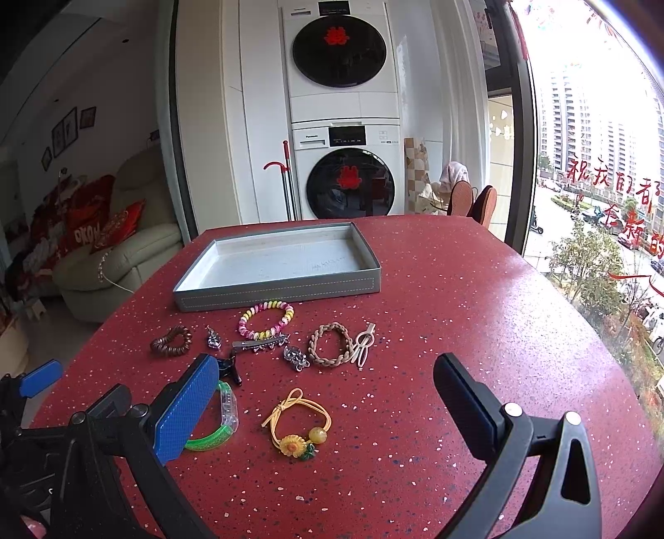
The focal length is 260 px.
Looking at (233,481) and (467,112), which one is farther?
(467,112)

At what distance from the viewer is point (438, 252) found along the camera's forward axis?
0.437m

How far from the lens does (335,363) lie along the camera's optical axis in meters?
0.233

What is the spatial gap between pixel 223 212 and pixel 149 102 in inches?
66.63

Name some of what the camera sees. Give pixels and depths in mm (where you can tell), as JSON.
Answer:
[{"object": "shallow grey tray", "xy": [281, 292], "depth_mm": 327}, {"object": "yellow sunflower hair tie", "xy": [296, 427]}, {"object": "braided band", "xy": [329, 344]}, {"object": "red speckled table", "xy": [456, 332], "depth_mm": 258}, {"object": "pink-yellow bracelet", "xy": [265, 319]}, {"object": "brown coil tie", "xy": [171, 341]}]

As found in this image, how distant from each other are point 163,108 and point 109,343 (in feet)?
4.104

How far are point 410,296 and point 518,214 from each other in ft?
3.344

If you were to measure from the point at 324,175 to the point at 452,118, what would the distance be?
79.1 cm

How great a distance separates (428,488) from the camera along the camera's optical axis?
4.85 inches

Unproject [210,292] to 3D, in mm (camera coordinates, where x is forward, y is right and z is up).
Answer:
(316, -153, -12)

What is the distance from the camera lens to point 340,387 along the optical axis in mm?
215

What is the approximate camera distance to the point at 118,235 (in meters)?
1.118

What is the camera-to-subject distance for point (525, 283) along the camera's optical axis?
1.049 ft

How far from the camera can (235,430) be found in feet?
0.586

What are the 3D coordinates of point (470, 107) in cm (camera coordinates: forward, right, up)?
(86.6, 70.6, 85.3)

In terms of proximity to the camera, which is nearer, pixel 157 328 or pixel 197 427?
pixel 197 427

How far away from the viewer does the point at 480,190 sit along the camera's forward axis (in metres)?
1.059

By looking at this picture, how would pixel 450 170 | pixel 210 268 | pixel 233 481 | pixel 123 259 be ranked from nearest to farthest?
pixel 233 481
pixel 210 268
pixel 123 259
pixel 450 170
